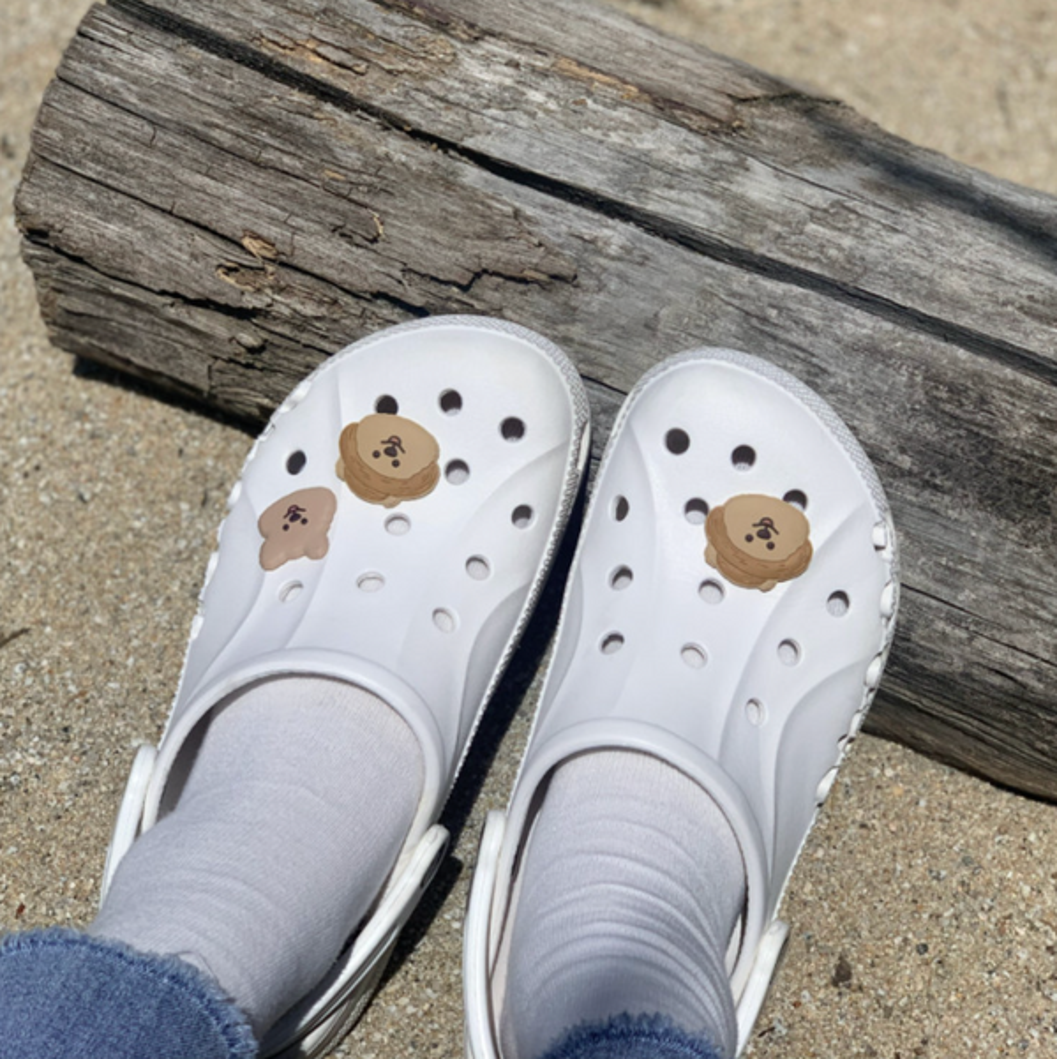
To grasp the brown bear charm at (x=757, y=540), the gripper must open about 3.7 cm.
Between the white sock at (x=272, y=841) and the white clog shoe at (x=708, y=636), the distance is 16.6 cm.
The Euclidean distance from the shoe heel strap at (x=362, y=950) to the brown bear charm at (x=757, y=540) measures 19.0 cm.
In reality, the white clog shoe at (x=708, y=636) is 10.8 cm wide.
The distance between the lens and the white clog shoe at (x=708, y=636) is 58.2 cm.
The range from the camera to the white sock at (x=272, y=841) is 50.7 cm.
